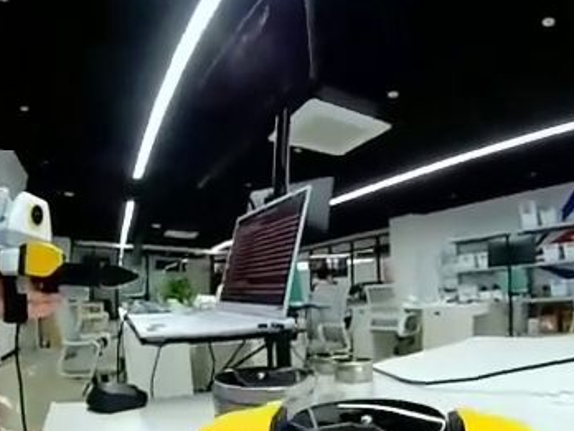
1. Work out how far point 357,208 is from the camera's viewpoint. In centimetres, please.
553.5 cm.
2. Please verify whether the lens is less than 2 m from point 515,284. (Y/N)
N.
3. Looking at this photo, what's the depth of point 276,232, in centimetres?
69.9 cm.
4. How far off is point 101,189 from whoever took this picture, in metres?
4.935 m.
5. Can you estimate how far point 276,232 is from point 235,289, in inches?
7.6 in.
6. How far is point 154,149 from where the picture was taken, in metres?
4.017 m.
